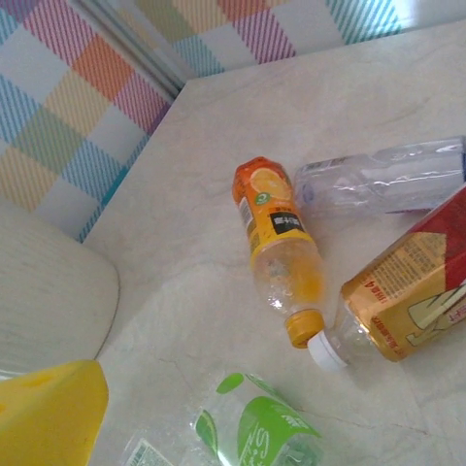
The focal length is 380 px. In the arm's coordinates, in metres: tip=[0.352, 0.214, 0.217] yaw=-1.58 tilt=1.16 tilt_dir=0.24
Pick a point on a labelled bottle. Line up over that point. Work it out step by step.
Labelled bottle: at (285, 261)
Going straight down, the gripper lands at: (457, 460)
Error right in the image ≈ -0.092 m
Error up in the image ≈ 0.147 m
Image right, in the arm's axes = (cos(yaw), sin(yaw)) = (cos(-1.58), sin(-1.58)) = (-0.009, -1.000)
Image up, in the arm's axes = (-sin(yaw), cos(yaw)) = (1.000, -0.009)
Move = error right × image right + error up × image up = -0.092 × (-0.009, -1.000) + 0.147 × (1.000, -0.009) = (0.148, 0.091) m
New position = tip + move = (0.352, 0.214) + (0.148, 0.091) = (0.500, 0.305) m
Length of the move = √(0.148² + 0.091²) = 0.174 m
Already lined up (within 0.02 m)? 0.174 ≥ 0.02, so no
